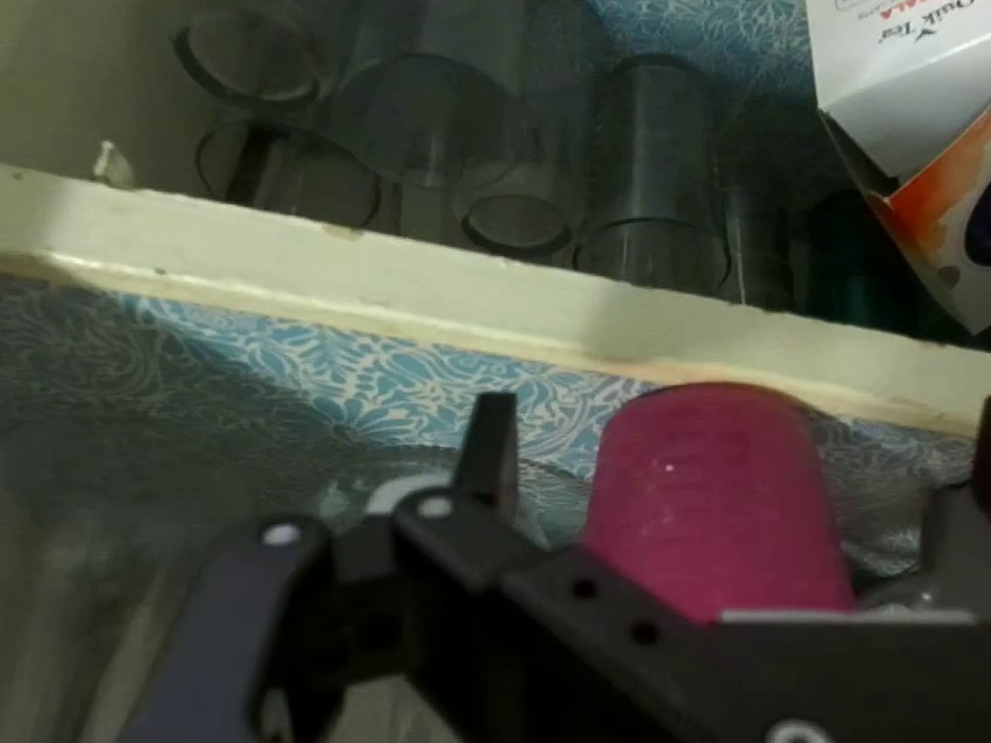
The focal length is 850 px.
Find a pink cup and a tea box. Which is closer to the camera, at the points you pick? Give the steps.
Pink cup: at (714, 493), depth ≈ 19.5 cm
Tea box: at (935, 36), depth ≈ 35.1 cm
Depths: 19.5 < 35.1
Answer: pink cup
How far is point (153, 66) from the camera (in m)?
0.341
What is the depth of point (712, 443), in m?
0.204
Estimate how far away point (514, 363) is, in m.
0.211
